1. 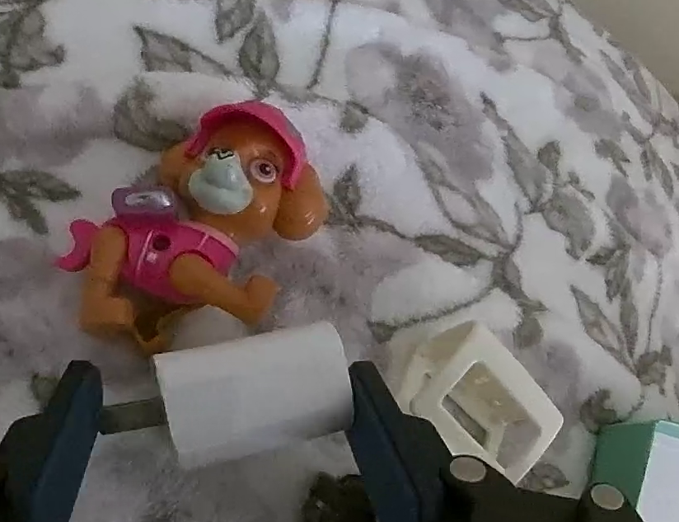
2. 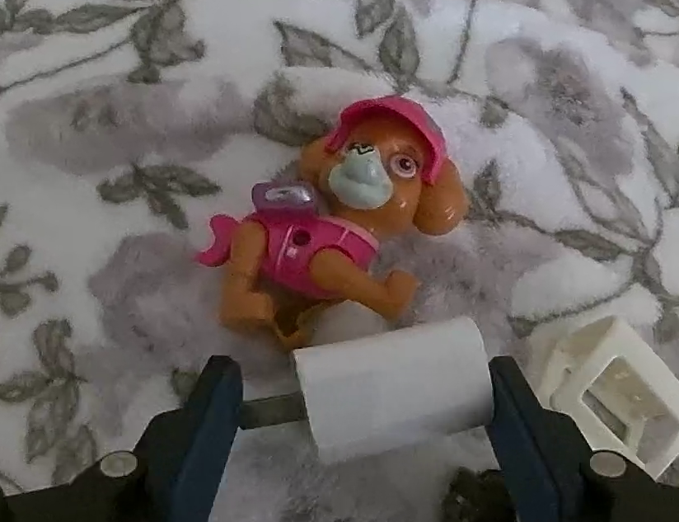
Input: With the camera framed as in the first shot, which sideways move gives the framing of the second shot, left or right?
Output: Left
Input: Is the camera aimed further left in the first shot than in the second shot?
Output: No
